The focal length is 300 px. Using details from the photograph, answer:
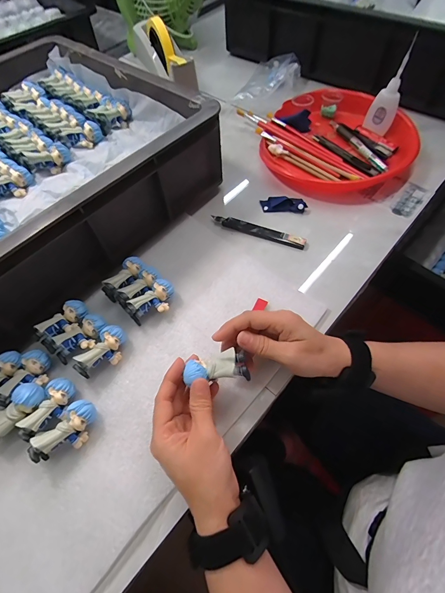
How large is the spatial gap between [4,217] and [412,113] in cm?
68.7

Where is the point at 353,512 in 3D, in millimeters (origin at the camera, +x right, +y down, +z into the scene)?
(164, 271, 372)

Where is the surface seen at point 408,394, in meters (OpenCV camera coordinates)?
(0.195, 0.103, 0.313)

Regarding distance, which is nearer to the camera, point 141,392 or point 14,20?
point 141,392

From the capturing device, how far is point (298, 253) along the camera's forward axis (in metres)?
0.412

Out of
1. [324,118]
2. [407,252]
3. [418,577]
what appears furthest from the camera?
[407,252]

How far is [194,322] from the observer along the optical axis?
14.30 inches

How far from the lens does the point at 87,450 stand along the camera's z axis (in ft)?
0.978

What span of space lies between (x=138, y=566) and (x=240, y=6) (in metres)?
0.902

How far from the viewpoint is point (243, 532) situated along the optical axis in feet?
0.762

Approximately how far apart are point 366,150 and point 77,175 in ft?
1.471

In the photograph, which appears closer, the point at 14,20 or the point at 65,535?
the point at 65,535

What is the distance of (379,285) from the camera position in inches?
22.74

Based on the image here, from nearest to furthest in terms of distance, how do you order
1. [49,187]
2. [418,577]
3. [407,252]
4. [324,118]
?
[418,577]
[49,187]
[324,118]
[407,252]

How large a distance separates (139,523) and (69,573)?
0.066 meters

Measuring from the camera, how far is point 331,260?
39.4 cm

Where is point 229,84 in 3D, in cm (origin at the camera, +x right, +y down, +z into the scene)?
(1.6, -51.4, 72.0)

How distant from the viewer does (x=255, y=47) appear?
0.646 m

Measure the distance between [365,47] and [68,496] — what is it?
0.792 metres

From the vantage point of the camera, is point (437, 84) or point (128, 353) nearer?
point (128, 353)

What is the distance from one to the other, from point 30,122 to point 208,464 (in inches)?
21.23

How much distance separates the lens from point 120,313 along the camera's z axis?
14.67 inches

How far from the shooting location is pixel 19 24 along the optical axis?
72.4 cm
